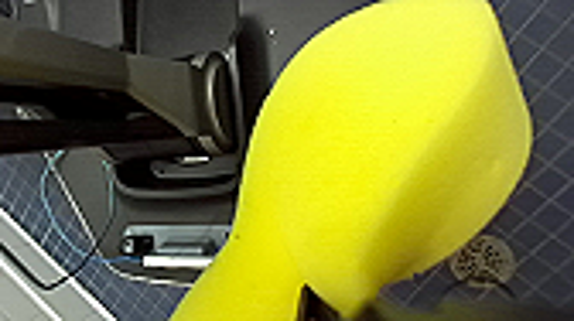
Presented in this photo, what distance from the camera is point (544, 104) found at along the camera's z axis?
0.56 m

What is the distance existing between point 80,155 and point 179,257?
0.24 meters

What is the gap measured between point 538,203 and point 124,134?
741mm

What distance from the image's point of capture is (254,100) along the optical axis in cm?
38.7

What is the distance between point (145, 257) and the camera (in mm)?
416

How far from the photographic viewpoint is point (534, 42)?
0.55 m

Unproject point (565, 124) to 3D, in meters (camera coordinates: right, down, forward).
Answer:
(0.542, -0.073, 0.560)

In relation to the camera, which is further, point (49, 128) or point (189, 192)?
point (189, 192)

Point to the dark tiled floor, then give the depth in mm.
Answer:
(538,35), 544 mm

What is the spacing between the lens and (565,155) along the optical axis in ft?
1.87

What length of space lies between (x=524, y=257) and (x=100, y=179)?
0.82 metres

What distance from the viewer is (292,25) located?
0.38 m

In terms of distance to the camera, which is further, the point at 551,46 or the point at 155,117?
the point at 551,46

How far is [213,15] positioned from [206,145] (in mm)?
235

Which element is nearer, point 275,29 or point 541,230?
point 275,29

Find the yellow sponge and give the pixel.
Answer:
[384,155]

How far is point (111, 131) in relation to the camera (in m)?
0.24

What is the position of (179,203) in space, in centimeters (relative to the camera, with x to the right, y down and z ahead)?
(-14.4, 5.8, 43.2)

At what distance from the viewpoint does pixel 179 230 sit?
43.2 cm
